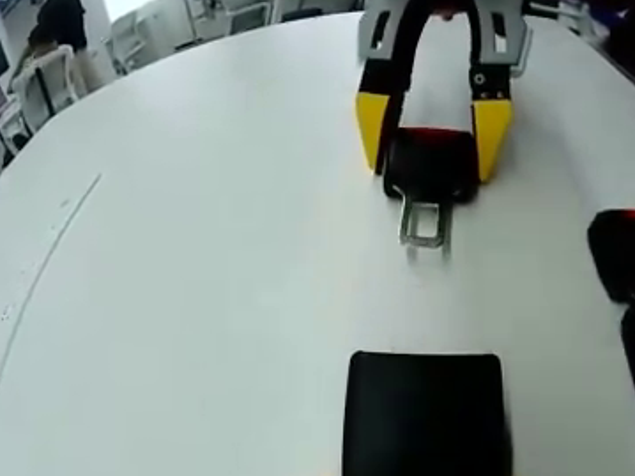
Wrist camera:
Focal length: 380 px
[INFO] the surface at 181,236 observed depth (inches): 9.0
[INFO] the surface at 439,331 camera distance (inches): 5.7
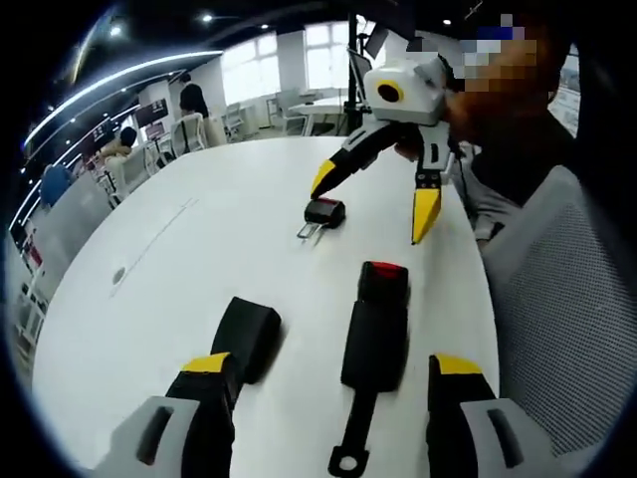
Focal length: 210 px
[INFO] the surface at 250,392 observed depth (inches): 5.9
[INFO] the surface at 201,300 camera distance (inches): 8.7
